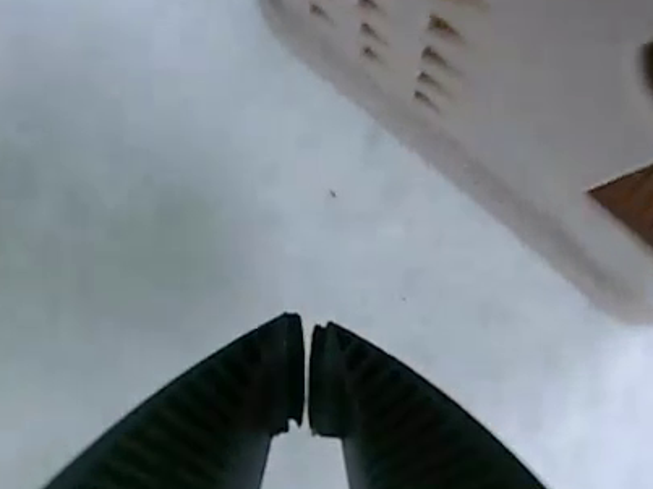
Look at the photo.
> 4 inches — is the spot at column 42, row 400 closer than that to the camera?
No.
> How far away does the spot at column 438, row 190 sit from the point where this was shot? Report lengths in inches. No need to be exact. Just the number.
8
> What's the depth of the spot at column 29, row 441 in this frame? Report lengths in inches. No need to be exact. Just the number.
8
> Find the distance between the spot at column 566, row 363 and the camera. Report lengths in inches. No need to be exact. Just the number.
8
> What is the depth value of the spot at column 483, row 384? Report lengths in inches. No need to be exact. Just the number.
8
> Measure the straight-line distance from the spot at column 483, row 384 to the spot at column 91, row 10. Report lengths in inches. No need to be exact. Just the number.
6
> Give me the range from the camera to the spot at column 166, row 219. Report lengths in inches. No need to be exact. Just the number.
8
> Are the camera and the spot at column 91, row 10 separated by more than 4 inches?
Yes.
